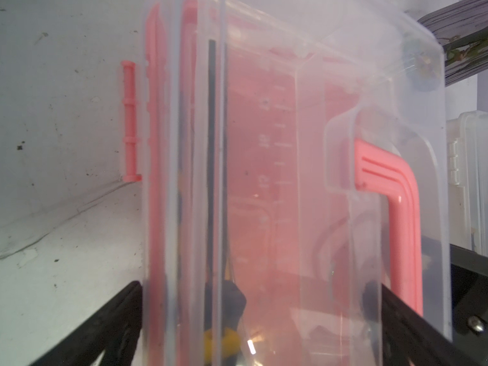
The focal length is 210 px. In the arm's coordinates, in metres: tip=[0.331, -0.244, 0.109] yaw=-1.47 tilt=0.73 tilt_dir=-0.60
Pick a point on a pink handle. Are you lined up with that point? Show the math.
Pink handle: at (381, 164)
Going straight down, the gripper lands at: (202, 245)
Offset right in the picture: about 0.044 m
Offset up in the picture: about 0.053 m
Picture right, in the arm's axes = (cos(yaw), sin(yaw)) = (cos(-1.47), sin(-1.47)) = (0.101, -0.995)
Picture up, in the arm's axes = (-sin(yaw), cos(yaw)) = (0.995, 0.101)
Move = offset right * picture right + offset up * picture up = 0.044 * (0.101, -0.995) + 0.053 * (0.995, 0.101) = (0.057, -0.038) m
Target = tip + move = (0.331, -0.244) + (0.057, -0.038) = (0.388, -0.282) m
Length of the move = sqrt(0.057^2 + (-0.038)^2) = 0.069 m
Lined up (within 0.02 m)? 0.069 >= 0.02, so no
